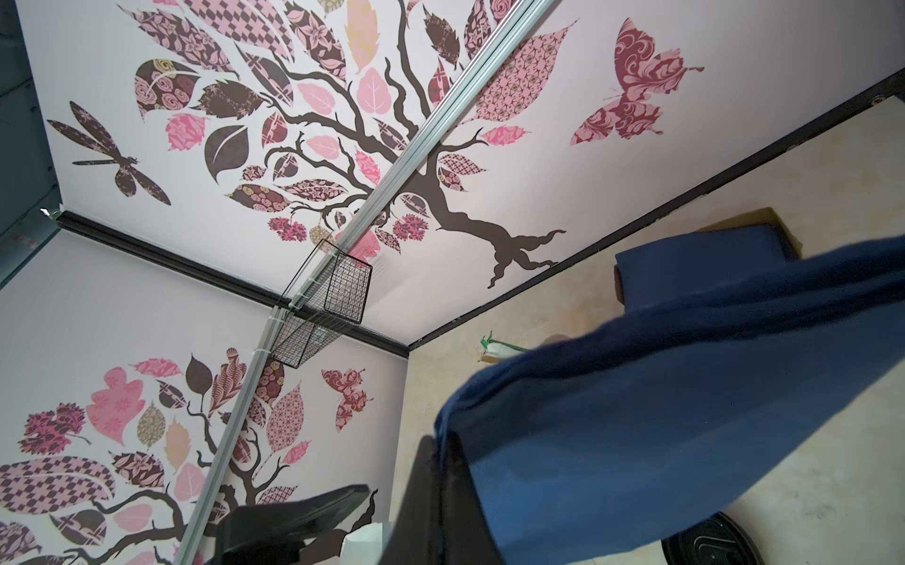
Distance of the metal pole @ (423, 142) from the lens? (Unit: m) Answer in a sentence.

The metal pole @ (423, 142) appears at a camera distance of 0.529 m.

